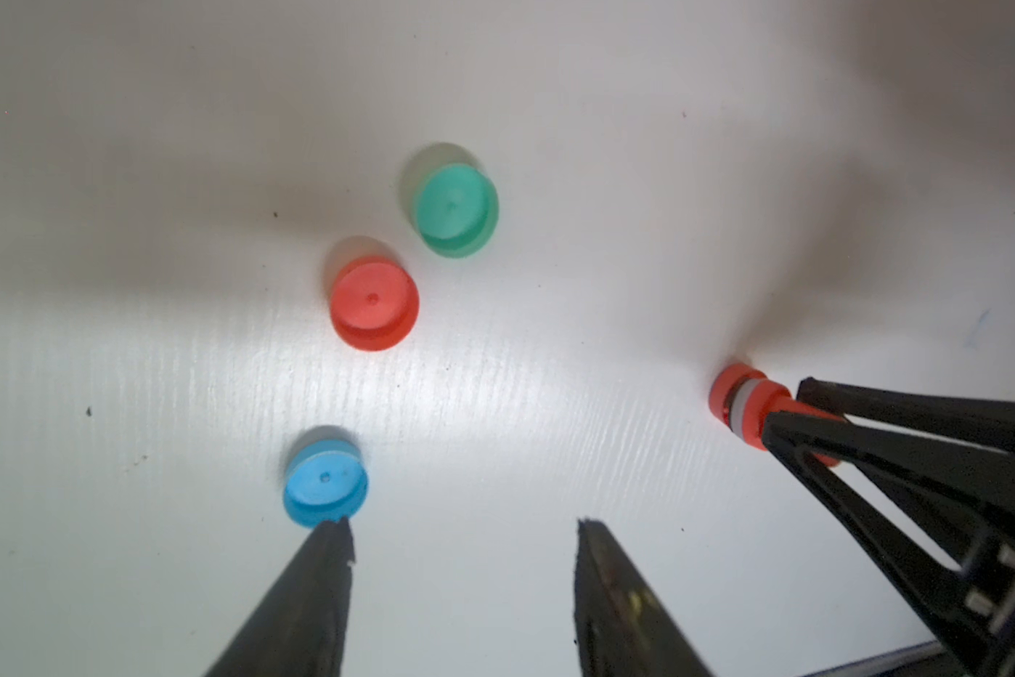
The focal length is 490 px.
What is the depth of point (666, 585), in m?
0.236
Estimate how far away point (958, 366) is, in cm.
27.4
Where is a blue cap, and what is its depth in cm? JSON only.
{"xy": [324, 484], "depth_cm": 15.8}
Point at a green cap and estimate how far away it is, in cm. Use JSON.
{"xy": [455, 208], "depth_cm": 15.0}
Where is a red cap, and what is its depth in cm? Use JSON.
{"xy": [372, 303], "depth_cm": 14.8}
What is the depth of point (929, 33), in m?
0.202
